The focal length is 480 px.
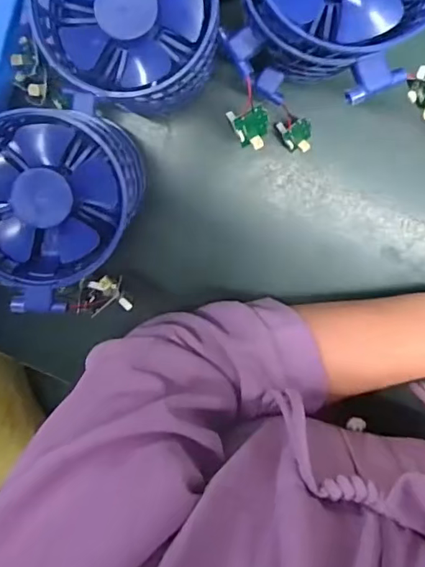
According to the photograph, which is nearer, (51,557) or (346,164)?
(51,557)

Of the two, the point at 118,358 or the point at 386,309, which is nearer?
the point at 118,358

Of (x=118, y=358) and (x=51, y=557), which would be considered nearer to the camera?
(x=51, y=557)

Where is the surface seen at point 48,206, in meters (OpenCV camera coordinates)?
(-0.088, -0.042, 0.247)

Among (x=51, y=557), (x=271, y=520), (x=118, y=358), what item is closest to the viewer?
(x=51, y=557)

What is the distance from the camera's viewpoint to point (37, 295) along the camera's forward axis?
253 millimetres

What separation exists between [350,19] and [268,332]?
0.636 ft

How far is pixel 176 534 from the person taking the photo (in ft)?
0.635

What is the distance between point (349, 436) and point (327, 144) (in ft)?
0.640

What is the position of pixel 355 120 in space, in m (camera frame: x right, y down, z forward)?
(0.104, -0.120, 0.340)

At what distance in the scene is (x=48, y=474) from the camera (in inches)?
8.55

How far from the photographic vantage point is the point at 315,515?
9.29 inches

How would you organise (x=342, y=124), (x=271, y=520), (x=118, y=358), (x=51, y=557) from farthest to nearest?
(x=342, y=124)
(x=118, y=358)
(x=271, y=520)
(x=51, y=557)

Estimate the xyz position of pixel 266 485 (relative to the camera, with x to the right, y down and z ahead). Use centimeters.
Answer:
(2.4, 8.9, 23.9)

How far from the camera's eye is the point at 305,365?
32.6 centimetres

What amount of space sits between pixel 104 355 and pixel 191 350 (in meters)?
0.055

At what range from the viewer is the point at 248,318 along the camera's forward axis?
333mm

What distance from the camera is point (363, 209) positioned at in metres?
0.365

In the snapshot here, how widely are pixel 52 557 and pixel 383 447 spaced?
8.24 inches

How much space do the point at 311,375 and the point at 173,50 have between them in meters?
0.218

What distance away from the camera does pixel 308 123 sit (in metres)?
0.331

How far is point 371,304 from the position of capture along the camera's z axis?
1.179 ft

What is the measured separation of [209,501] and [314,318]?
0.172m
